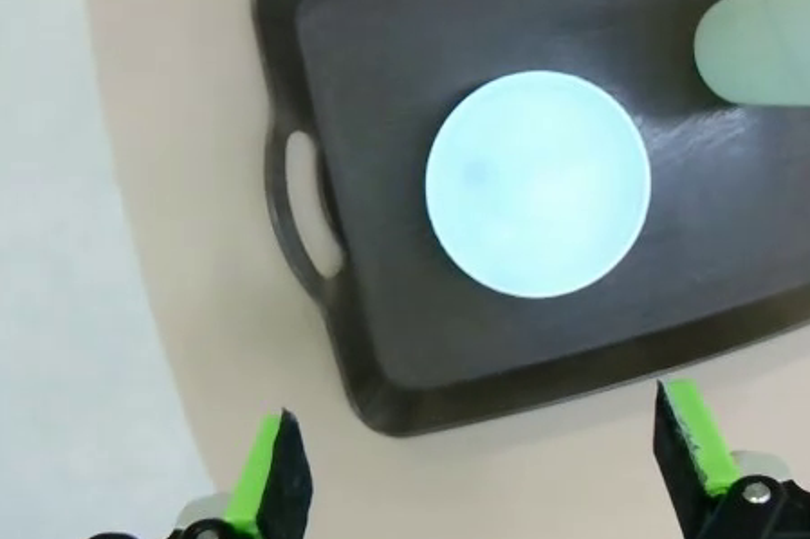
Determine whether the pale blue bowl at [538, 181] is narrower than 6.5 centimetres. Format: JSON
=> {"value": false}
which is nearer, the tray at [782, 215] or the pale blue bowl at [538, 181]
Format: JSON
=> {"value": "pale blue bowl"}
